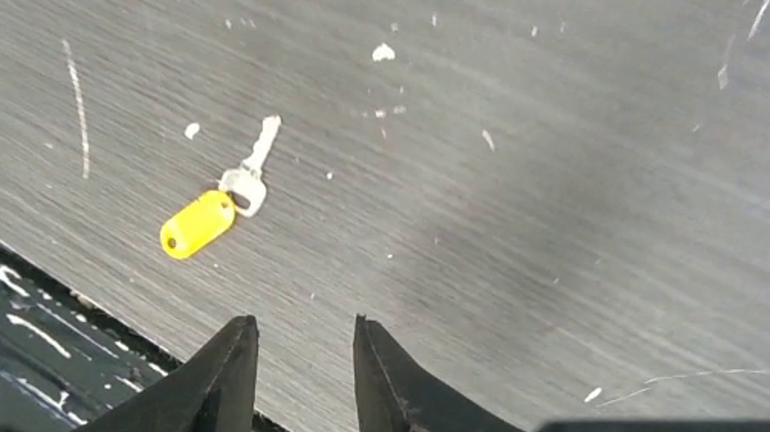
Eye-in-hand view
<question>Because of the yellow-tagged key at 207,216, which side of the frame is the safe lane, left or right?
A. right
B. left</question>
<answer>A</answer>
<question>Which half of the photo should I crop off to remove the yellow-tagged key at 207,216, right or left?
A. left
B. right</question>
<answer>A</answer>
